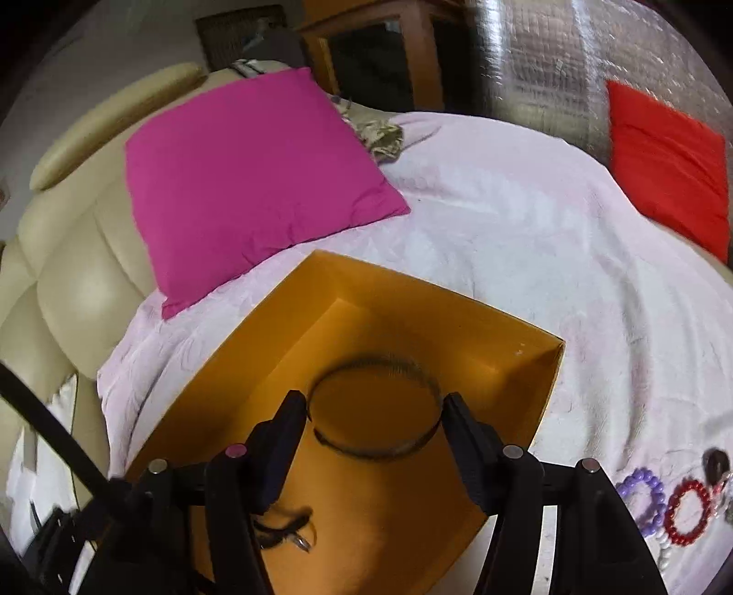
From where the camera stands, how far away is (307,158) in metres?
0.322

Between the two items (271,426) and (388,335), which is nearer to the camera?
(271,426)

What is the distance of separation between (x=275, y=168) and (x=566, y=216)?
397 mm

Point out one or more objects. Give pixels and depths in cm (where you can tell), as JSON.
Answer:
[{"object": "thin metal bangle", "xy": [374, 454]}, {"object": "open orange box", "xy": [541, 366], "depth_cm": 14.9}, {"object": "red pillow", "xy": [669, 160]}, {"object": "black cord bracelet", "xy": [287, 533]}]

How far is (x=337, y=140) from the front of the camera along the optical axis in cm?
34.2

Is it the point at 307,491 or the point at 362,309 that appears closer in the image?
the point at 307,491

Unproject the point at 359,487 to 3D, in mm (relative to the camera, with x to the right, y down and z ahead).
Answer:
(-8, 106, 160)

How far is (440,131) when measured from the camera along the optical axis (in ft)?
1.334

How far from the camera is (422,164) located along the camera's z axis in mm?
414

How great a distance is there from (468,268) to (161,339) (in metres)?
0.396

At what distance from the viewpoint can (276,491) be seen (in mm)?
72

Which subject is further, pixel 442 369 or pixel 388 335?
pixel 388 335

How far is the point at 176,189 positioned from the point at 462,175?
421mm

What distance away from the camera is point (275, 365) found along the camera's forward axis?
23.7cm

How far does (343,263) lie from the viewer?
217 mm

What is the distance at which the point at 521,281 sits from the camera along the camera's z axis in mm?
248

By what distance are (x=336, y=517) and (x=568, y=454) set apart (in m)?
0.163

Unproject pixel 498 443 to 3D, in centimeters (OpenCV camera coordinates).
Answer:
(4.3, 4.1, 8.2)
